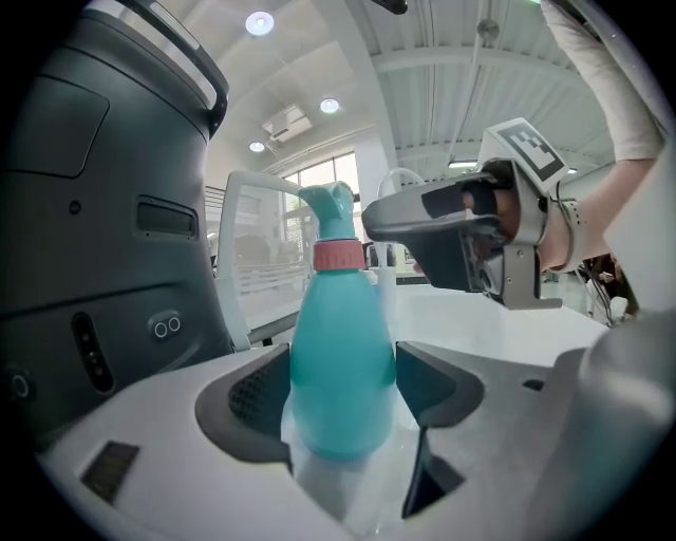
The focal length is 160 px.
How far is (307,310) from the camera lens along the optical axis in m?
0.081

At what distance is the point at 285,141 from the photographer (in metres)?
4.345

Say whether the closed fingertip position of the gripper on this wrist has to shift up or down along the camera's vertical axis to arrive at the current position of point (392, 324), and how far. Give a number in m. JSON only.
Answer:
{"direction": "down", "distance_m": 0.063}

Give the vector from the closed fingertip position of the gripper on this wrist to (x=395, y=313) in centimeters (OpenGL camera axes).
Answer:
(10.4, -3.5, -19.5)

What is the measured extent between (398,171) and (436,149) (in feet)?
10.660

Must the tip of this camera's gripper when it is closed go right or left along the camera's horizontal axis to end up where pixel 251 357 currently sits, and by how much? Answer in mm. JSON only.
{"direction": "left", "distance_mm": 48}

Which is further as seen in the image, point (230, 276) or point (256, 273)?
point (256, 273)

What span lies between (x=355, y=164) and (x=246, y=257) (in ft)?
17.225

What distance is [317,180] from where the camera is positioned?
5113 mm

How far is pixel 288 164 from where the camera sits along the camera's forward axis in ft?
16.035

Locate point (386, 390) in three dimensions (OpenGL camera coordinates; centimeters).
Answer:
(2.6, -6.8, -7.6)

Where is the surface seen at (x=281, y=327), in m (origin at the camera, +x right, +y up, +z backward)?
(-0.198, -0.196, -0.508)

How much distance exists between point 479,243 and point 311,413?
0.602 feet

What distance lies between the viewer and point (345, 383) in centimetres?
7.1

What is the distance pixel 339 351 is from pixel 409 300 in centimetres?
42.6

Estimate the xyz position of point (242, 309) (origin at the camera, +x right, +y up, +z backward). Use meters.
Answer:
(-0.292, -0.119, -0.429)

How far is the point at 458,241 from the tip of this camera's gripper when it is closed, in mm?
133

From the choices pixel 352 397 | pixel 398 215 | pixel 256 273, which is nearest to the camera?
pixel 352 397

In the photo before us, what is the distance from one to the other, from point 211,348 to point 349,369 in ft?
1.033

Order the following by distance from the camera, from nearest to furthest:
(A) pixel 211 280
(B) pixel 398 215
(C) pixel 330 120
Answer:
(B) pixel 398 215, (A) pixel 211 280, (C) pixel 330 120

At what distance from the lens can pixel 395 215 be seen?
0.109m

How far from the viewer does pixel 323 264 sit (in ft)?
0.270

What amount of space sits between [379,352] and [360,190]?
198.97 inches

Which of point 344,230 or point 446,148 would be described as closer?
point 344,230

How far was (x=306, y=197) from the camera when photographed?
81 millimetres

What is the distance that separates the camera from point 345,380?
0.071 meters

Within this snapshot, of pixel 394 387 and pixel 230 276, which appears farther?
pixel 230 276
